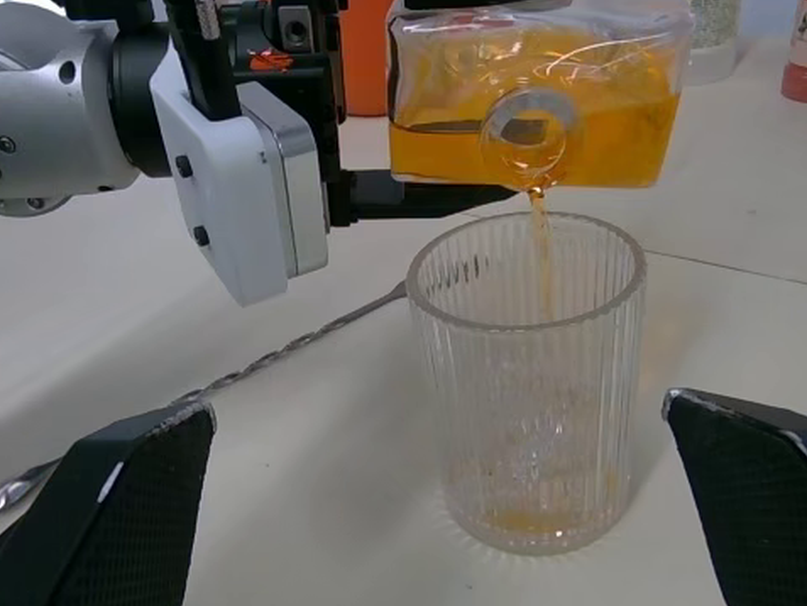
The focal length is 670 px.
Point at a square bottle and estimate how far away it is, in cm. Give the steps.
Position in the image: (538, 83)
Edge pixels: (389, 78), (680, 78)
Apparent size = 680 - 389 = 291 px
True size ≈ 8.1 cm
Depth = focal length * true size / apparent size = 670 * 8.1 / 291 = 18.6 cm
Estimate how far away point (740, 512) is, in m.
0.084
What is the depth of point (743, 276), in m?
0.318
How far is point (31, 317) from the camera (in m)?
0.415
